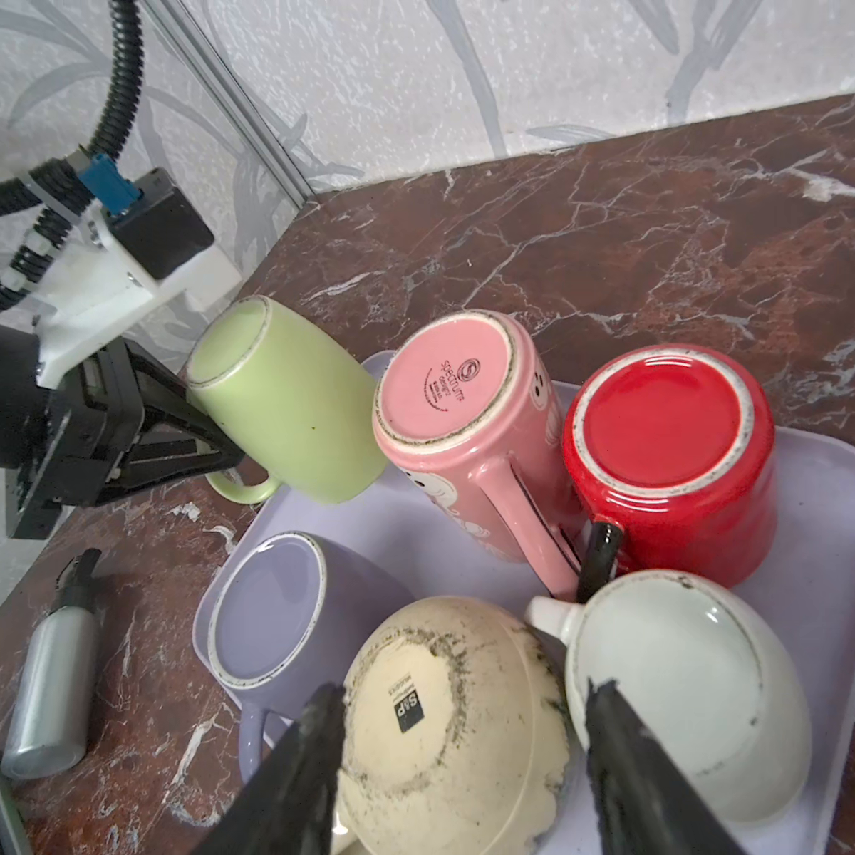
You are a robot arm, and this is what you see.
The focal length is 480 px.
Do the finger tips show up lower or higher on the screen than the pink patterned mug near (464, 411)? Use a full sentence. The finger tips are lower in the image.
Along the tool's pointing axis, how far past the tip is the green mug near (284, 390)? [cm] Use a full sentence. Along the tool axis, the green mug near (284, 390) sits beyond the tool tip by 16.6 cm.
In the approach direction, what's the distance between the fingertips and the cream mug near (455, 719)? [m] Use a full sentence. In the gripper's forward direction, the gap from the tips to the cream mug near (455, 719) measures 0.047 m.
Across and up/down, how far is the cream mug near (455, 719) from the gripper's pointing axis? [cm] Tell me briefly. Shift 0.1 cm to the right and 7.4 cm down.
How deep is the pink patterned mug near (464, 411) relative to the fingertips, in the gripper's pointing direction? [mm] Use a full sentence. The fingertips would draw even with the pink patterned mug near (464, 411) after a forward move of 130 mm.
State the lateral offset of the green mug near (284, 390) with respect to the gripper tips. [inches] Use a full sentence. To be in line with the green mug near (284, 390), the fingertips should slide 3.4 in to the left.
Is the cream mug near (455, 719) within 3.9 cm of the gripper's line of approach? no
